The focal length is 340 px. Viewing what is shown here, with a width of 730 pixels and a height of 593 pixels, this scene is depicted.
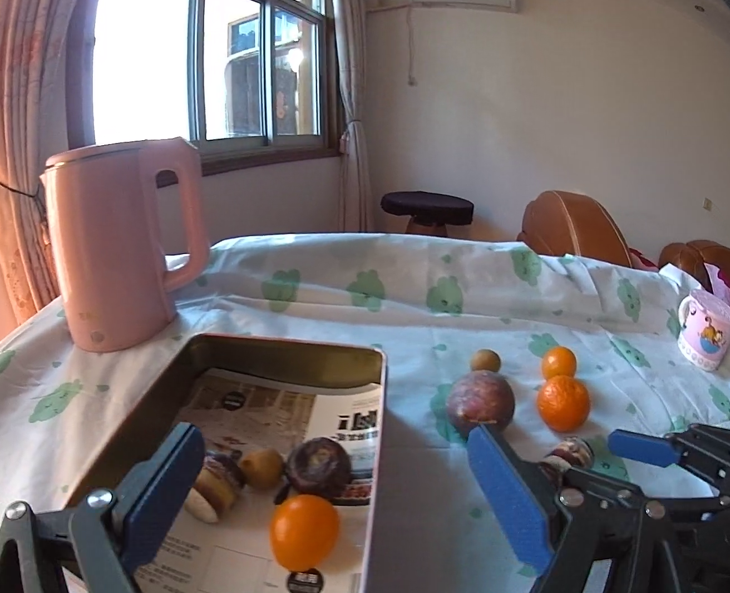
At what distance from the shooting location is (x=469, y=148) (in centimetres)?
223.2

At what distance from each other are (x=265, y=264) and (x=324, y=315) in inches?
4.05

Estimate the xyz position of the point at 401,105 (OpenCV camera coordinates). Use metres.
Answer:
(0.295, -1.425, 2.246)

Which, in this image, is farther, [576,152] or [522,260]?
[576,152]

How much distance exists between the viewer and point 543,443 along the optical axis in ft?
0.689

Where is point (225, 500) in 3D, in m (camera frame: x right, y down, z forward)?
(-0.071, 0.105, 0.142)

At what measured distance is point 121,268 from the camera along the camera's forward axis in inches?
10.93

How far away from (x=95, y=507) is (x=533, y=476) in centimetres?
11.5

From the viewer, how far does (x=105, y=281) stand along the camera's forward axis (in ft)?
0.882

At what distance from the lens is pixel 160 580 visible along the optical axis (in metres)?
0.104

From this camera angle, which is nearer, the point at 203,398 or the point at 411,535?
the point at 411,535

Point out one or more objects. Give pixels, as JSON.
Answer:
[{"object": "tin", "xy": [375, 419]}]

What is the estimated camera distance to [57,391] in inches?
8.51

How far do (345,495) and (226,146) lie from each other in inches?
61.86

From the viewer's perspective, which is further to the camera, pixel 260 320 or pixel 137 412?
pixel 260 320

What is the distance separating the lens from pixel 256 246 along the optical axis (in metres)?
0.411

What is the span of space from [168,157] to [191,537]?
1.070ft

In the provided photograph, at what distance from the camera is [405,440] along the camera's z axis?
21.5 cm
